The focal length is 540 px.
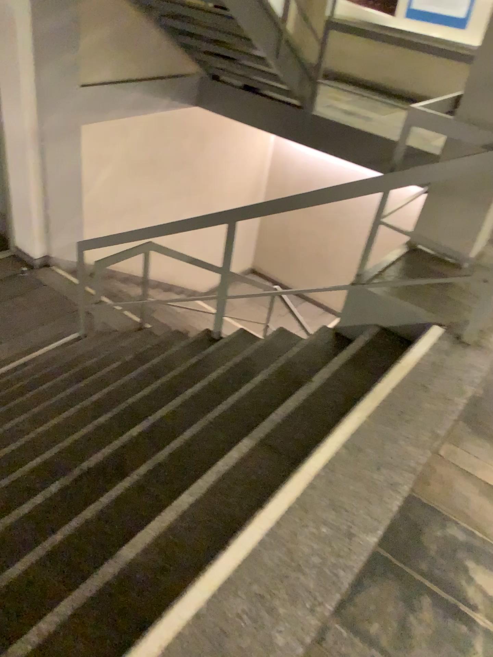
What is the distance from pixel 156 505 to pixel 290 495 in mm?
516

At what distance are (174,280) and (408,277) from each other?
246 centimetres

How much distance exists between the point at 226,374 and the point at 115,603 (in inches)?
59.8

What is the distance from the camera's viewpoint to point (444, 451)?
199 cm

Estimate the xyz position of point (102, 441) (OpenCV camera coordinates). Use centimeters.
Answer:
(-68, 57, 256)

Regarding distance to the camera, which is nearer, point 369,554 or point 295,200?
point 369,554

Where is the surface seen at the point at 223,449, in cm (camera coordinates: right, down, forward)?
(-9, 53, 224)

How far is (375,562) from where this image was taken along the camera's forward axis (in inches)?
62.1

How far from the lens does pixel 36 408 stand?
3.25m

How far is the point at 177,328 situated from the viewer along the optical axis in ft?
13.6

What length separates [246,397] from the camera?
8.48 feet

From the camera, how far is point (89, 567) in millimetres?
1742

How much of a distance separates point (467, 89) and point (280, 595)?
272 centimetres

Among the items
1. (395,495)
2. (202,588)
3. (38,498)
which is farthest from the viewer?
(38,498)

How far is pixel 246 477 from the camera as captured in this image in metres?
1.96

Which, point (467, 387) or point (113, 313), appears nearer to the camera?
point (467, 387)

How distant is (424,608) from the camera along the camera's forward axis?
1.48 metres

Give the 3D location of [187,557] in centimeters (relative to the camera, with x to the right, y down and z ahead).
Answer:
(-18, 73, 168)

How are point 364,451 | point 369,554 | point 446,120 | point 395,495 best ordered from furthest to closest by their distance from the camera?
point 446,120
point 364,451
point 395,495
point 369,554

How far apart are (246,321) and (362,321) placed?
3.65 feet

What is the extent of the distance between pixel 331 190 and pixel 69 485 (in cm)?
191

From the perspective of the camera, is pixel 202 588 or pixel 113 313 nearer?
pixel 202 588

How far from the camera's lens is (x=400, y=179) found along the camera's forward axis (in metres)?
2.51
